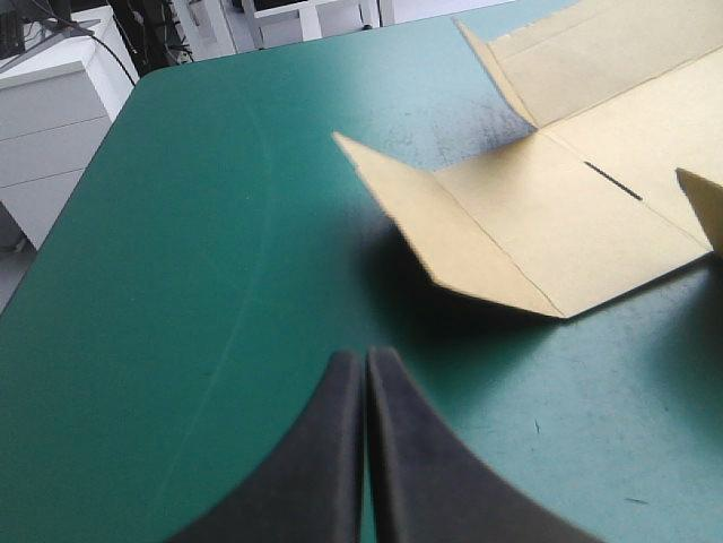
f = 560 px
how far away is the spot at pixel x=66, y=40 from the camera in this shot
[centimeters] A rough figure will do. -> It's 160 centimeters away.
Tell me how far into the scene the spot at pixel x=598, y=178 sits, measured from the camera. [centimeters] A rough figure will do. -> 42 centimeters, roughly.
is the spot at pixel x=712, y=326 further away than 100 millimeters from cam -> Yes
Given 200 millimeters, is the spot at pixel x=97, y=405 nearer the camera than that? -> No
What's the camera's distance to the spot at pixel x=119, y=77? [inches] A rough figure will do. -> 68 inches or so.
